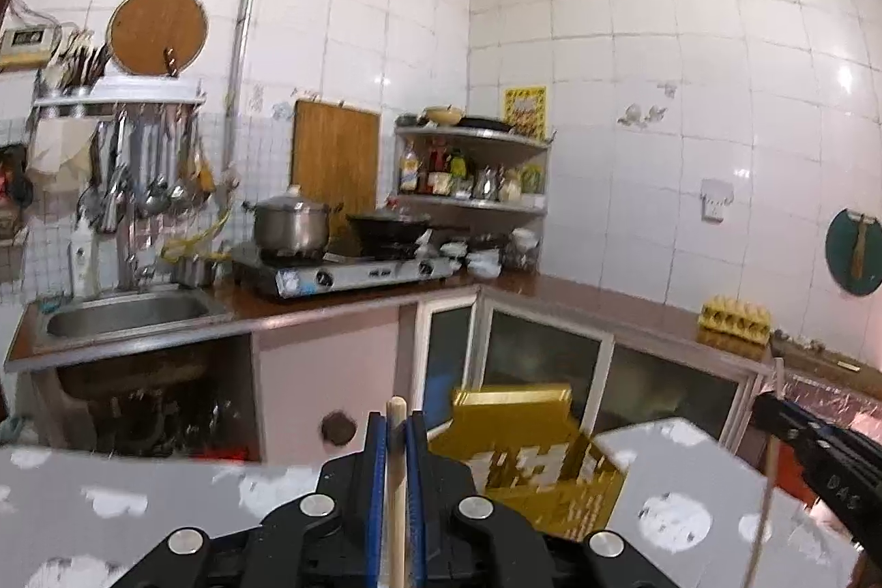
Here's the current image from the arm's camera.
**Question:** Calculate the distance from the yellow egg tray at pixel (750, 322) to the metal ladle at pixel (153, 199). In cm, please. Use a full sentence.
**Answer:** distance from the yellow egg tray at pixel (750, 322) to the metal ladle at pixel (153, 199) is roughly 202.9 centimeters

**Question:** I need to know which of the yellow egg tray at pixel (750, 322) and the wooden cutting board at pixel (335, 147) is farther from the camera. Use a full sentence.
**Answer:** Checking the yellow egg tray at pixel (750, 322) against the wooden cutting board at pixel (335, 147), the farther from the camera turns out to be the wooden cutting board.

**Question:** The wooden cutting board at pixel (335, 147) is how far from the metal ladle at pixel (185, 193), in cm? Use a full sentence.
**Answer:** Going straight from the metal ladle at pixel (185, 193) to the wooden cutting board at pixel (335, 147) covers 68.0 centimeters.

